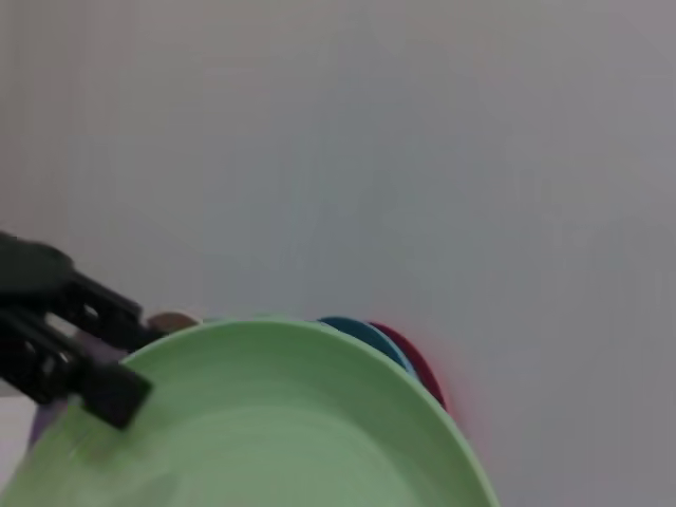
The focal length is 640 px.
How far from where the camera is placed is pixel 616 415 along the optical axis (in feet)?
1.322

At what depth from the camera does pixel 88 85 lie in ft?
2.467

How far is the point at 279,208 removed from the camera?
58.4cm

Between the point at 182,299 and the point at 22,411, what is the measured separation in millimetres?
196

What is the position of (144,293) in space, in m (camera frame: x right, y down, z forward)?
(-0.211, 0.040, 0.676)

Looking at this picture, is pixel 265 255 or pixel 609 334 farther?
pixel 265 255

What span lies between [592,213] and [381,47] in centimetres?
22.4

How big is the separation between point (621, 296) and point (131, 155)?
520 mm

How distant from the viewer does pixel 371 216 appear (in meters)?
0.525

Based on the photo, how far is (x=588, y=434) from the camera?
412 millimetres

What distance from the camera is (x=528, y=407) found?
0.437 meters

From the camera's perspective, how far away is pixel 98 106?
2.423ft

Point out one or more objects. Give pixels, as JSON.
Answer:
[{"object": "plate", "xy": [276, 424]}]

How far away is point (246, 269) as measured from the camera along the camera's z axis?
60.1 centimetres

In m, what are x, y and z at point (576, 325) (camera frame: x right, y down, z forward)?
(0.151, 0.047, 0.422)

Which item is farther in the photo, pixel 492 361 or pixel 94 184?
pixel 94 184

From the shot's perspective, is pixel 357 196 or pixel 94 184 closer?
pixel 357 196

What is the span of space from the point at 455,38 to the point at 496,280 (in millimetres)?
188
